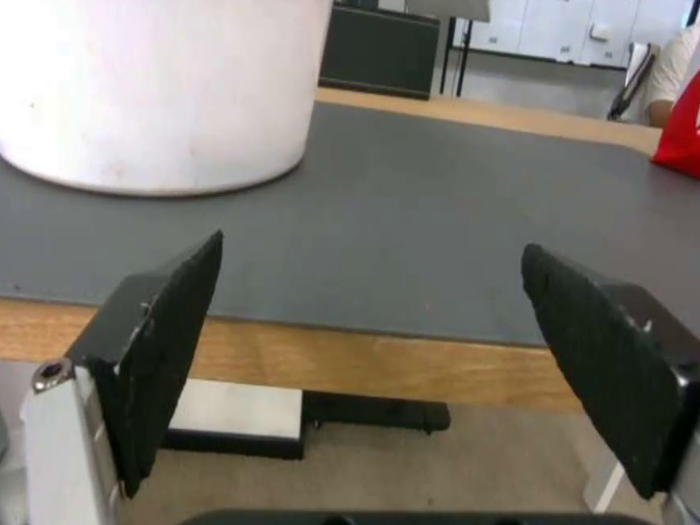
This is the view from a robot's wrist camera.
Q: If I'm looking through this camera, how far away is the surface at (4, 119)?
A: The depth is 19.5 centimetres.
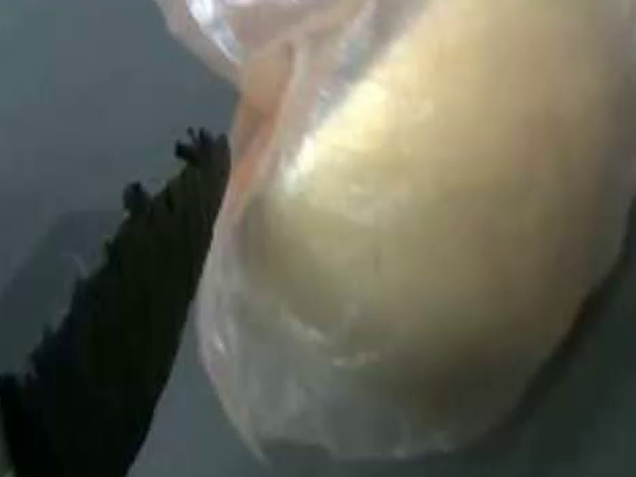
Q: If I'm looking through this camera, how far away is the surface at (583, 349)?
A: The depth is 12.9 centimetres.
